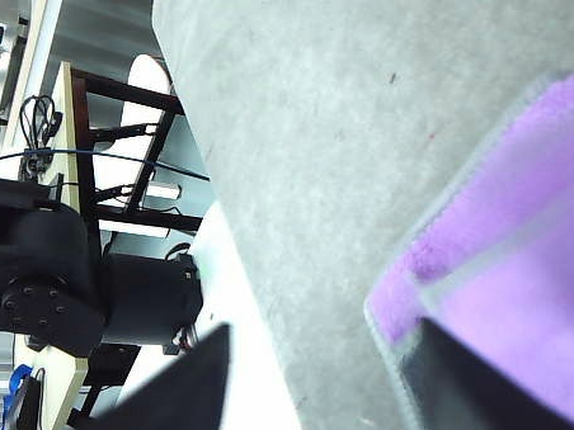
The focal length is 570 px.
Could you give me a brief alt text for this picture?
Robot workspace with fabric and black machinery
The table at pixel (389, 37) nearer to the lens than the surface at (267, 242)?
Yes.
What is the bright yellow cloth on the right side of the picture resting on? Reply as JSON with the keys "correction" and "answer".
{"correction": "The cloth is purple, not yellow.", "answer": "a grey surface"}
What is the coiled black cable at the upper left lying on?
It's lying on a light wood-coloured surface.
